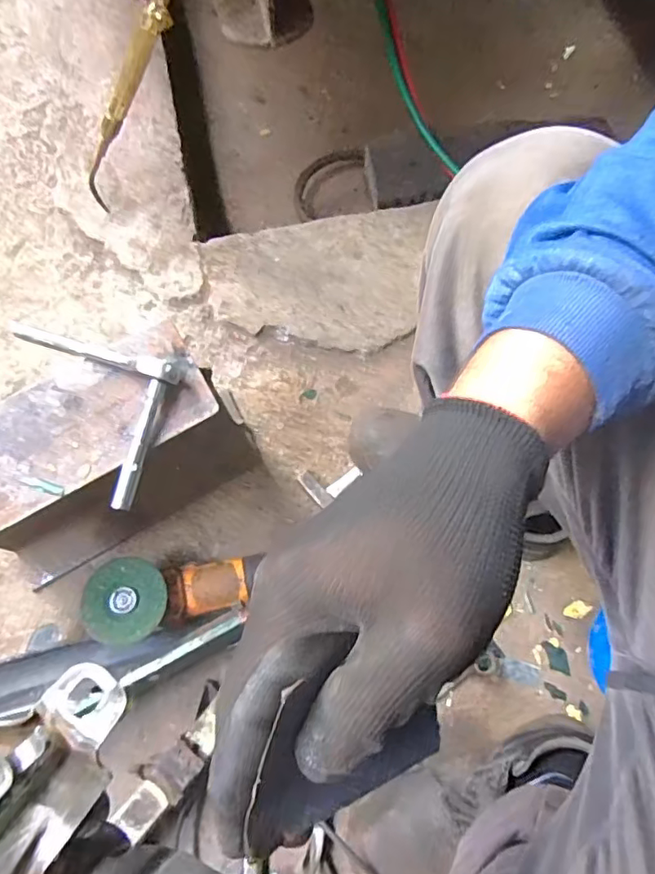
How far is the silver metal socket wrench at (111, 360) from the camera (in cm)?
54.6
